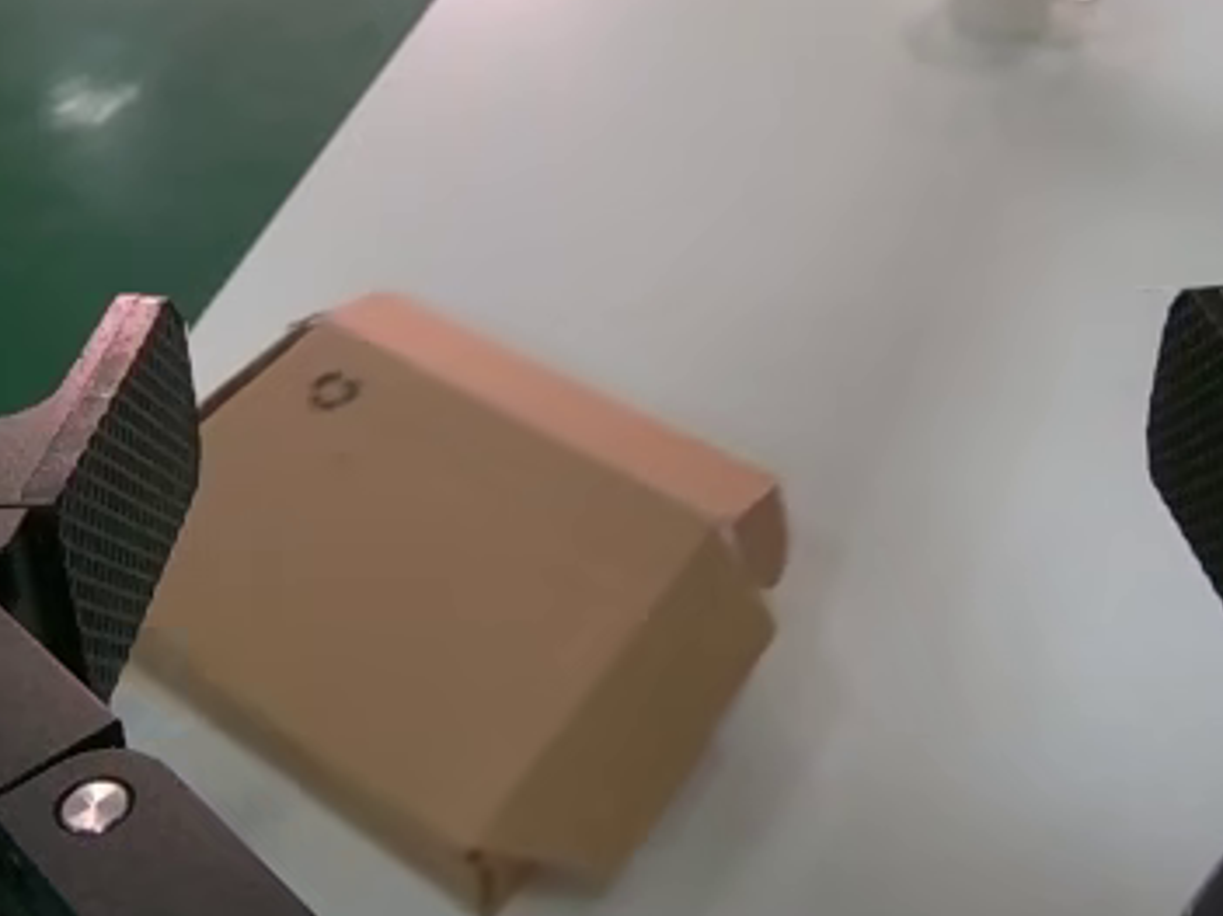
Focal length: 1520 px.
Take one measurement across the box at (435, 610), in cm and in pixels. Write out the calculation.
Actual span ≈ 21.4 cm
Edges: (325, 796), (573, 380)
Span in pixels = √((573 − 325)² + (796 − 380)²) = 484 px
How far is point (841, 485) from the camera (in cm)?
72.6
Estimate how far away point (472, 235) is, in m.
0.871
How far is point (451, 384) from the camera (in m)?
0.703
